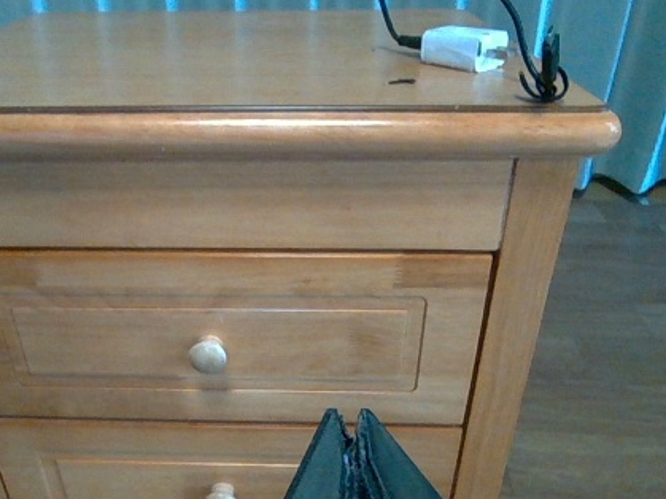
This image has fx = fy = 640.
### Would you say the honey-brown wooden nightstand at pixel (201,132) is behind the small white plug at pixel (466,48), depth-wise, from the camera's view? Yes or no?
no

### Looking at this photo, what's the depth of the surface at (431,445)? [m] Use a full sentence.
The surface at (431,445) appears at a camera distance of 0.485 m.

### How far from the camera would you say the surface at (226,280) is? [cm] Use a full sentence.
The distance from the camera to the surface at (226,280) is 40.6 cm.

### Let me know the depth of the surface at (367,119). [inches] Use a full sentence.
The estimated depth of the surface at (367,119) from the camera is 13.9 in.

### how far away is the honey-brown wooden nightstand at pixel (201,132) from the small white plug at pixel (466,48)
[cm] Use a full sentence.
The estimated distance from the honey-brown wooden nightstand at pixel (201,132) to the small white plug at pixel (466,48) is 19.0 cm.

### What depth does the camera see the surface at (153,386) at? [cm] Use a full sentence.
The surface at (153,386) lies at roughly 44.8 cm from the camera.

